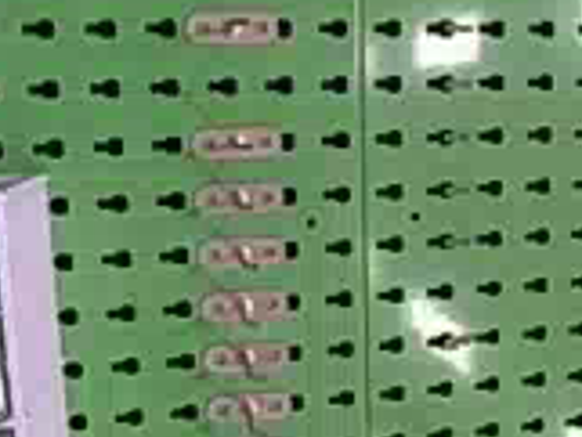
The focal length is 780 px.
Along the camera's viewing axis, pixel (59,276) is 27.7 in out.
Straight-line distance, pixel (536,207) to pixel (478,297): 4.1 in.
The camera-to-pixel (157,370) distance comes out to 28.6 in.
